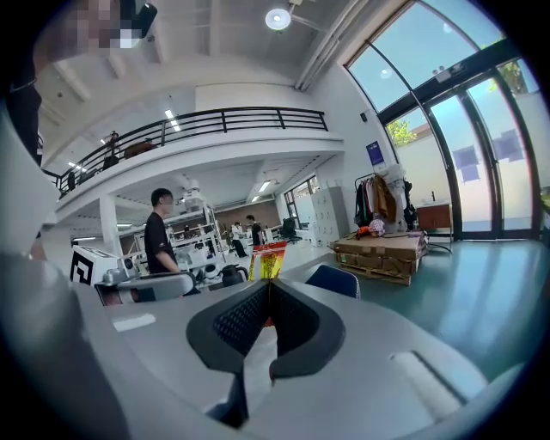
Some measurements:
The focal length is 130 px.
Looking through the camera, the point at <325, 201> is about 3.40 m away.
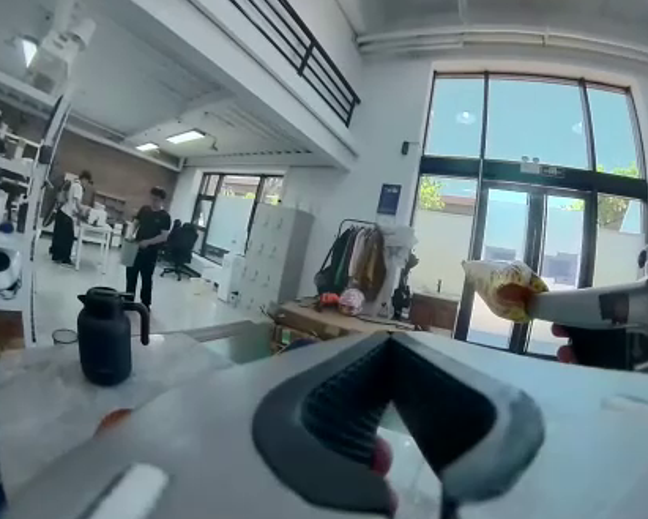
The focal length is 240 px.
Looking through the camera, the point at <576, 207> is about 1.98 m away.
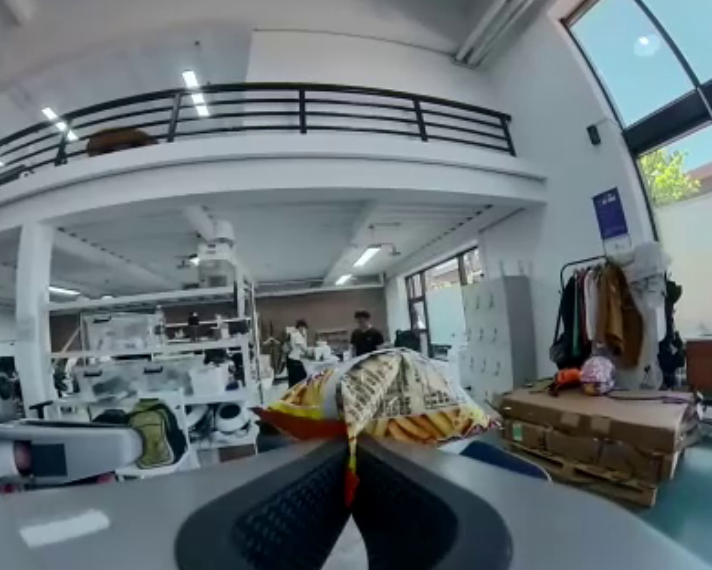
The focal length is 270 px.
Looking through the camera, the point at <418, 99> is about 2.80 m away.
